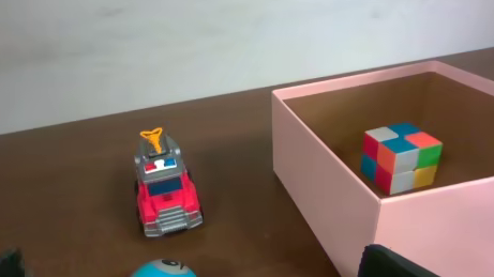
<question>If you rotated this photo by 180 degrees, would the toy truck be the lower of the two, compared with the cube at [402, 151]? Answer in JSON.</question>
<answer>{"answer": "no"}</answer>
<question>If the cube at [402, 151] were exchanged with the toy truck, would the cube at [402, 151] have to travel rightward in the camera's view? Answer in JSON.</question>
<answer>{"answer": "no"}</answer>
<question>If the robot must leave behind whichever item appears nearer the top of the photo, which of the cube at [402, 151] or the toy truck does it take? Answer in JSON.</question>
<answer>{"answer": "the toy truck"}</answer>
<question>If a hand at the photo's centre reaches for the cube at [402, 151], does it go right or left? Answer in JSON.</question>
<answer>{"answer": "right"}</answer>
